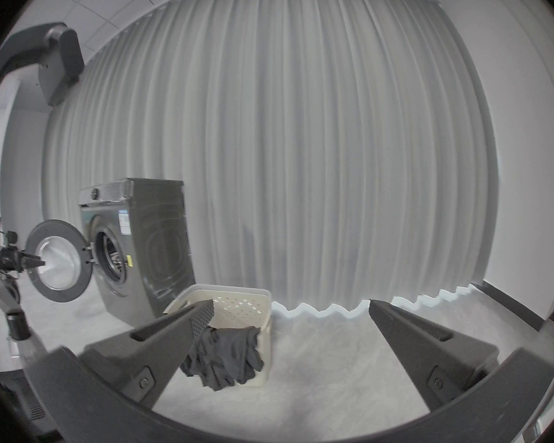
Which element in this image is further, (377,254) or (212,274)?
(212,274)

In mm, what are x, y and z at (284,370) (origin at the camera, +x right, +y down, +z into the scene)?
(24, 671, 598)

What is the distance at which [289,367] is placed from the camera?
611 mm

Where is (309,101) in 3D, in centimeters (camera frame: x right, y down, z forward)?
(16.2, -63.0, 74.4)

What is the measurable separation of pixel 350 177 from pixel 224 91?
2.890ft

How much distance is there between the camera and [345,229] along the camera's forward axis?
2.778 feet

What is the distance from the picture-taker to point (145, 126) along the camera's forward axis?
3.102 feet

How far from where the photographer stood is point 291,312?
1.02 m

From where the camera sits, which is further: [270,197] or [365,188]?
[270,197]

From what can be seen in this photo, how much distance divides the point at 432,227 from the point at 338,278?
64.5cm

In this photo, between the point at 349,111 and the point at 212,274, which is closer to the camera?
the point at 349,111

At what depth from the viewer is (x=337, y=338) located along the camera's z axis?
0.75 metres

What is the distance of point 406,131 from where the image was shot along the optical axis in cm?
67.5

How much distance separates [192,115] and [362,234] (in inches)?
48.39

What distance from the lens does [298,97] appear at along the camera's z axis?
2.456ft

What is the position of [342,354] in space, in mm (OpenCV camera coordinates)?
(308, 654, 646)

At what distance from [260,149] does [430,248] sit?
3.800 feet

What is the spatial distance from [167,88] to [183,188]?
774 millimetres

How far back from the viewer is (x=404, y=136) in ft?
2.24

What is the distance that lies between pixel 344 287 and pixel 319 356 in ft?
1.37

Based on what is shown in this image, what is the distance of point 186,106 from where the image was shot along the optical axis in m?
0.85
